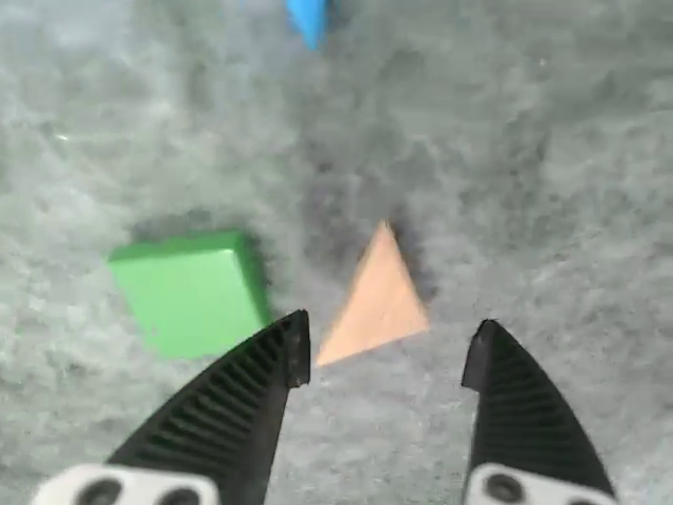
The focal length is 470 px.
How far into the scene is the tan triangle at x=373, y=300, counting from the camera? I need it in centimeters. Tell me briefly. It's 13.0 cm away.
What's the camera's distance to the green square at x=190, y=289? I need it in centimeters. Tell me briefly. The depth is 12.1 cm.
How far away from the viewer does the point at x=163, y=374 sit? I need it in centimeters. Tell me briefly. It's roughly 15.2 cm from the lens.
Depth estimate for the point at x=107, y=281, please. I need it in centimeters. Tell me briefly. Roughly 13.3 cm from the viewpoint.
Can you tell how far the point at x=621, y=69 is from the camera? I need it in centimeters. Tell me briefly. Roughly 10.5 cm from the viewpoint.
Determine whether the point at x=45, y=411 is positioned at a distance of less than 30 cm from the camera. yes
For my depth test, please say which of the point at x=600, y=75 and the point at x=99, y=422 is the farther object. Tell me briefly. The point at x=99, y=422 is the farther one.
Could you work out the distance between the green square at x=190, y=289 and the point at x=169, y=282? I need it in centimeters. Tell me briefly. Around 0.5 cm.
